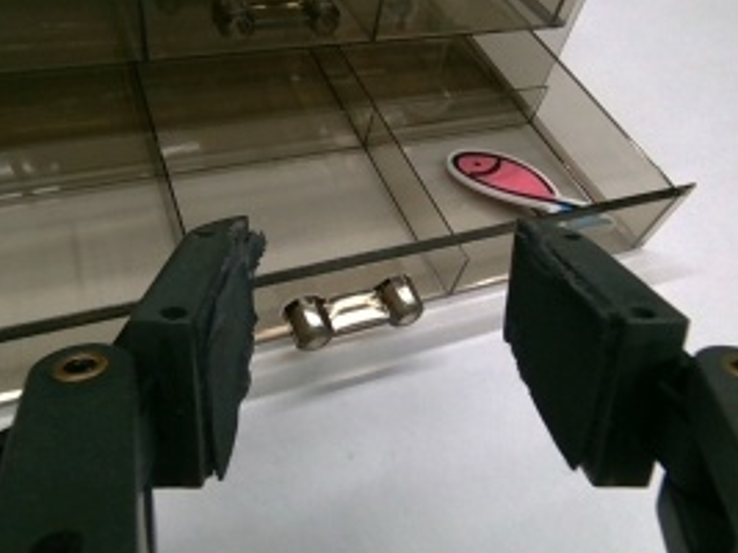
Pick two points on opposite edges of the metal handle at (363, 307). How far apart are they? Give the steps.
Real span ≈ 3.4 cm
Endpoints: (290, 328), (418, 293)
Span in the image = sqrt((418 - 290)^2 + (328 - 293)^2) = 133 px
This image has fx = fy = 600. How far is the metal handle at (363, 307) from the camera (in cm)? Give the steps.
Distance from the camera = focal length * real span / span in the image = 600 * 3.4 / 133 = 15.3 cm
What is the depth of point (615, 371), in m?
0.076
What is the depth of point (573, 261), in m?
0.090
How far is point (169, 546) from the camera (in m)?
0.125
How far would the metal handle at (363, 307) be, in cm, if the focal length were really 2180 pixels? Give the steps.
Distance from the camera = focal length * real span / span in the image = 2180 * 3.4 / 133 = 55.7 cm
